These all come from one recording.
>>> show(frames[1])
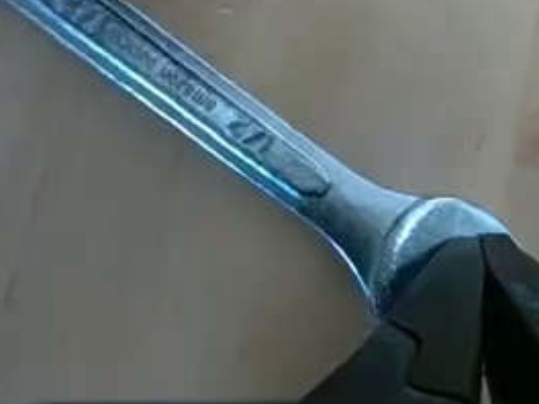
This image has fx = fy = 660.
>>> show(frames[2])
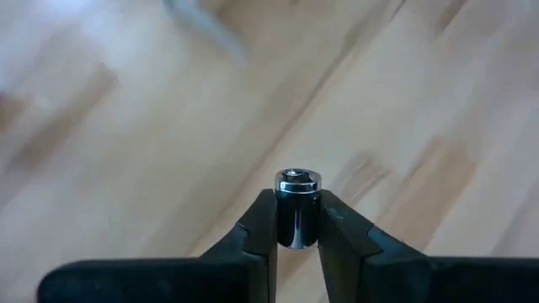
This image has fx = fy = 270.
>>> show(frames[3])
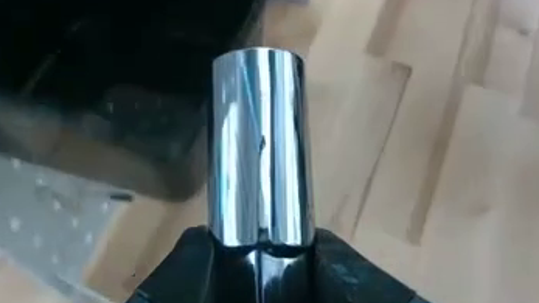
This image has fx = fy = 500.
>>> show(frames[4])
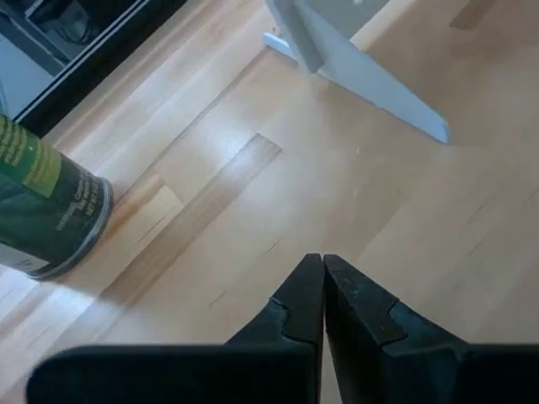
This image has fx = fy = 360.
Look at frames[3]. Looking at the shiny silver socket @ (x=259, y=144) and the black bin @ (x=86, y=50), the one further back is the black bin.
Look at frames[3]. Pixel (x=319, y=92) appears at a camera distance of 42 cm.
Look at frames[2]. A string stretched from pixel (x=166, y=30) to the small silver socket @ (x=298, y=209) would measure 22 cm.
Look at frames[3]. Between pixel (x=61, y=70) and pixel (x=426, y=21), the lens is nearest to pixel (x=61, y=70).
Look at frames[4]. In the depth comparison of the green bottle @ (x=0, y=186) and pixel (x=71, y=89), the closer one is the green bottle @ (x=0, y=186).
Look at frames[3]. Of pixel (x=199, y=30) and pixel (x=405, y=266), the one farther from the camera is pixel (x=405, y=266).
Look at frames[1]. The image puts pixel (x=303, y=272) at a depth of 10 cm.
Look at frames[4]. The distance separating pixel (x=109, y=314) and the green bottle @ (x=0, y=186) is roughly 7 cm.
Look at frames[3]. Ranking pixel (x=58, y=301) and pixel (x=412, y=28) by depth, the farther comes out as pixel (x=412, y=28).
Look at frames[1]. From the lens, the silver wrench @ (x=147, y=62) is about 10 cm away.
